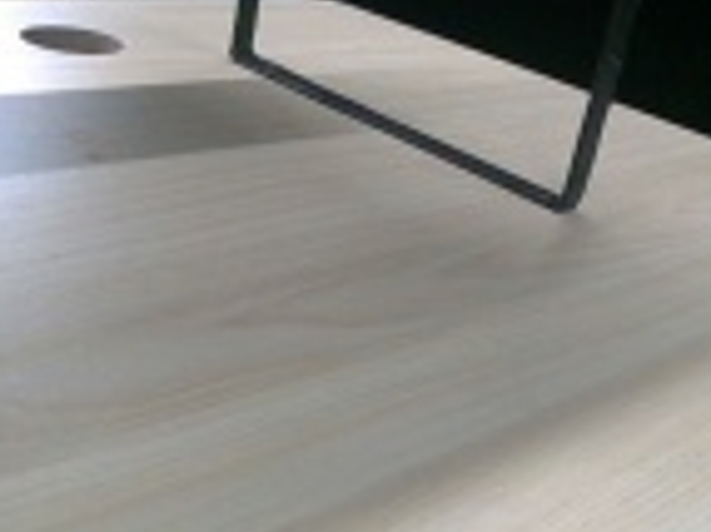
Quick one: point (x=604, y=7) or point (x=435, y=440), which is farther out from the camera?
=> Point (x=604, y=7).
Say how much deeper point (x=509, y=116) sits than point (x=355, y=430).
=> 0.291 m.
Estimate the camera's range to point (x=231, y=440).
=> 0.239 m.
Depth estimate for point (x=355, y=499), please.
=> 0.229 m.
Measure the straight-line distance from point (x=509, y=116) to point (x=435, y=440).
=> 0.315 m.
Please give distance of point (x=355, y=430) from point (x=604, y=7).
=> 1.128 m.
